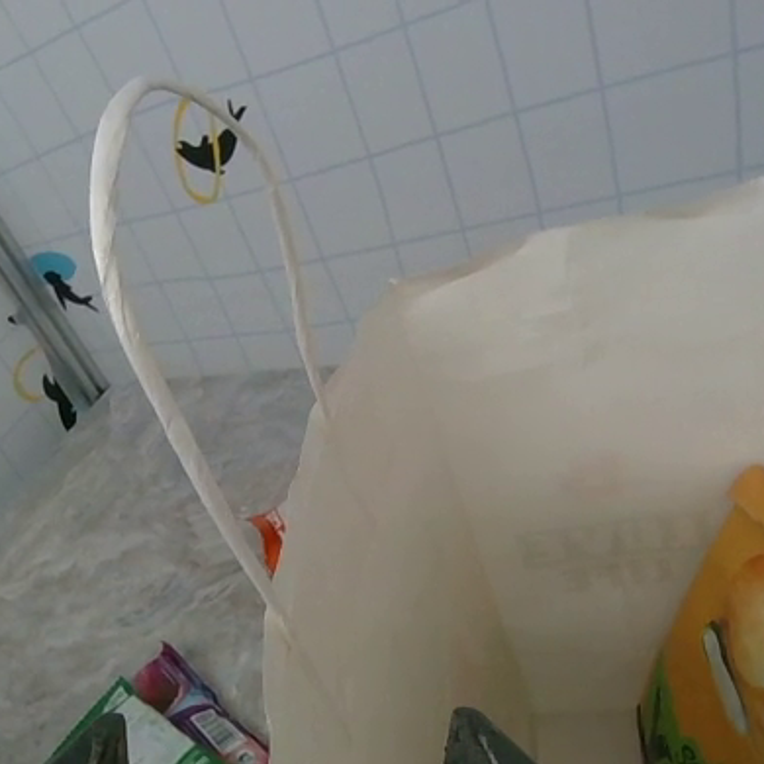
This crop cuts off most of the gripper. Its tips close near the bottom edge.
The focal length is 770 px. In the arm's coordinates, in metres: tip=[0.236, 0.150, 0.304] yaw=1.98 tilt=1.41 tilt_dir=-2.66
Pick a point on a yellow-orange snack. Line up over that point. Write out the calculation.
Yellow-orange snack: pixel (761, 731)
Spot straight below the gripper: below the picture
Gap right in the picture ≈ 0.086 m
Gap up in the picture ≈ 0.089 m
Picture right, in the arm's axes = (cos(yaw), sin(yaw)) = (cos(1.98), sin(1.98)) = (-0.398, 0.917)
Picture up, in the arm's axes = (-sin(yaw), cos(yaw)) = (-0.917, -0.398)
Move = gap right * picture right + gap up * picture up = 0.086 * (-0.398, 0.917) + 0.089 * (-0.917, -0.398) = (-0.116, 0.043) m
New position = tip + move = (0.236, 0.150) + (-0.116, 0.043) = (0.120, 0.193) m
Distance to move = sqrt((-0.116)^2 + 0.043^2) = 0.124 m
Lined up before moving (within 0.02 m)? 0.124 >= 0.02, so no
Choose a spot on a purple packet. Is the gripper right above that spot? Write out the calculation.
Purple packet: pixel (198, 710)
Spot straight below the gripper: below the picture
Gap right in the picture ≈ -0.177 m
Gap up in the picture ≈ 0.239 m
Picture right, in the arm's axes = (cos(yaw), sin(yaw)) = (cos(1.98), sin(1.98)) = (-0.398, 0.917)
Picture up, in the arm's axes = (-sin(yaw), cos(yaw)) = (-0.917, -0.398)
Move = gap right * picture right + gap up * picture up = -0.177 * (-0.398, 0.917) + 0.239 * (-0.917, -0.398) = (-0.149, -0.257) m
New position = tip + move = (0.236, 0.150) + (-0.149, -0.257) = (0.087, -0.107) m
Distance to move = sqrt((-0.149)^2 + (-0.257)^2) = 0.297 m
Lined up (within 0.02 m)? 0.297 >= 0.02, so no
